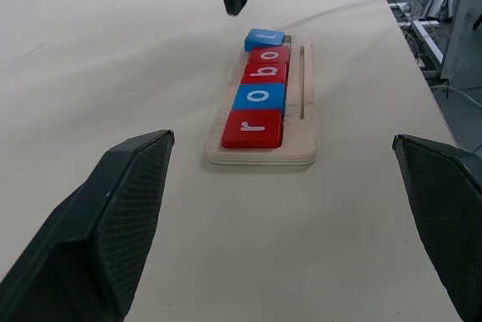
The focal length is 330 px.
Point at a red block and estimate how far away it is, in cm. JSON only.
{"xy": [250, 129], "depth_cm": 18.3}
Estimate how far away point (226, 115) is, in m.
0.210
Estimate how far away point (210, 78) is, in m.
0.273
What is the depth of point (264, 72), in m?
0.242
